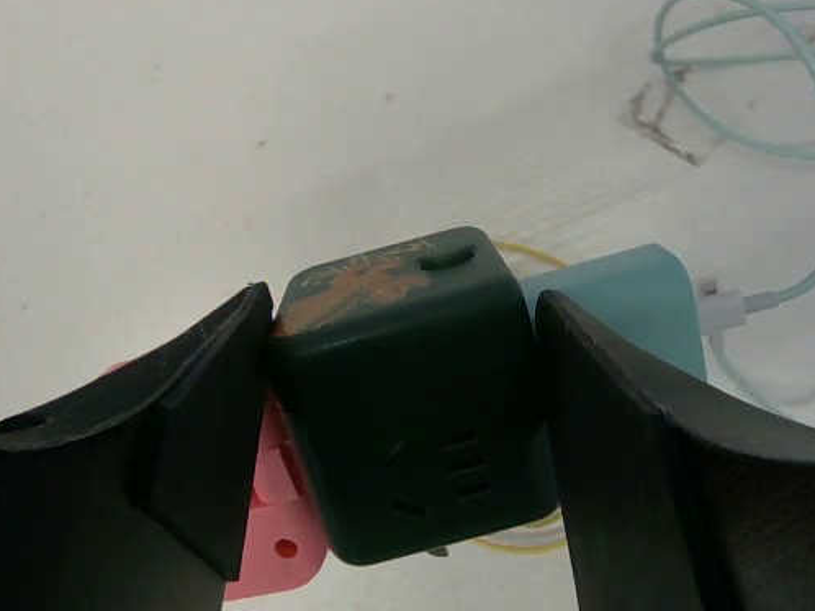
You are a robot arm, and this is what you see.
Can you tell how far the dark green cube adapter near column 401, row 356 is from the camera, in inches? 5.1in.
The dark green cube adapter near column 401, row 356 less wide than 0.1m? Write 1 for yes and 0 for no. 1
